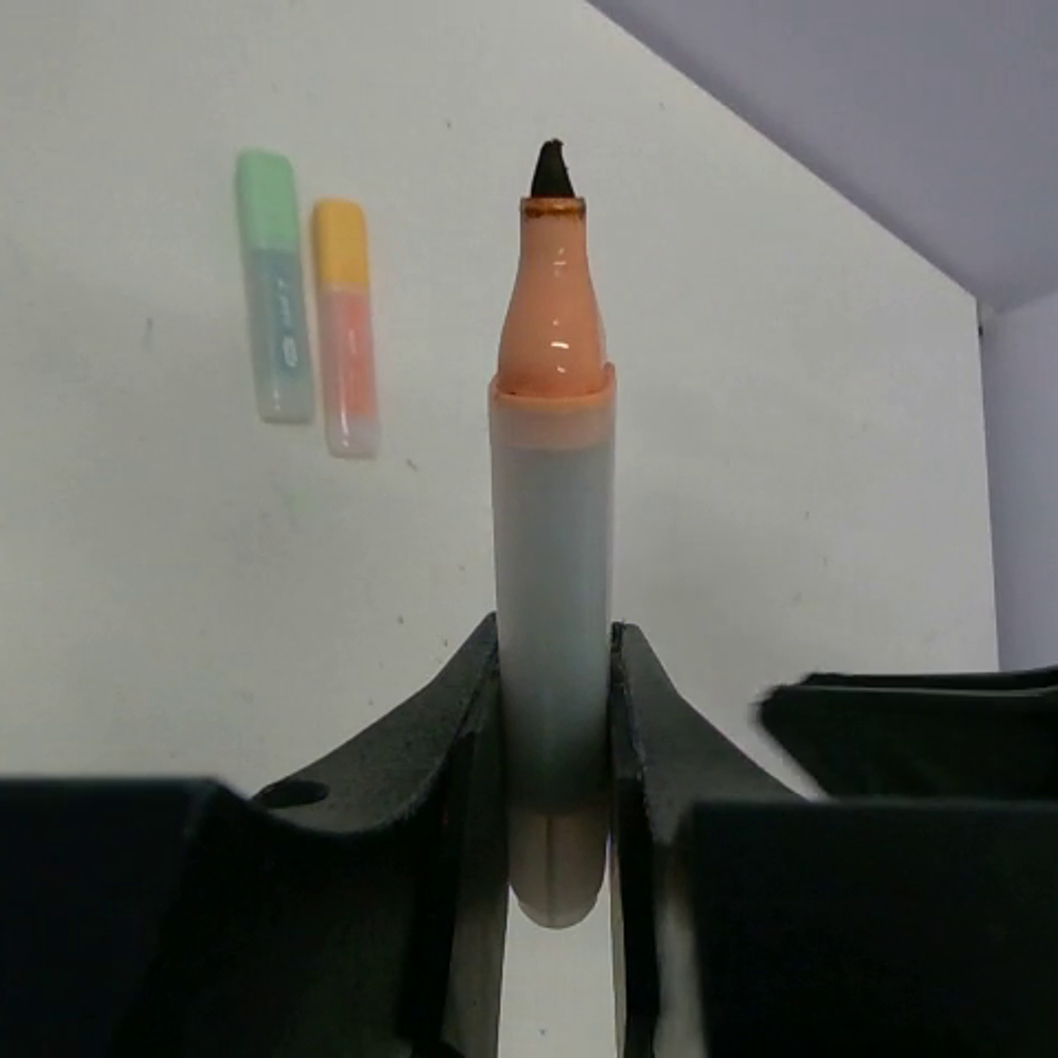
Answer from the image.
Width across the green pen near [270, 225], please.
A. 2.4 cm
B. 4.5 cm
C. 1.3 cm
A. 2.4 cm
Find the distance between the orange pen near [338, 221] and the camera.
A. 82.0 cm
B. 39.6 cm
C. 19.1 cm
B. 39.6 cm
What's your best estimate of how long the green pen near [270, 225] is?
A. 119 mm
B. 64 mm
A. 119 mm
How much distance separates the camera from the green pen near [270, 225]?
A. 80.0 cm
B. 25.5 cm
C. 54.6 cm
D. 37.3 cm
D. 37.3 cm
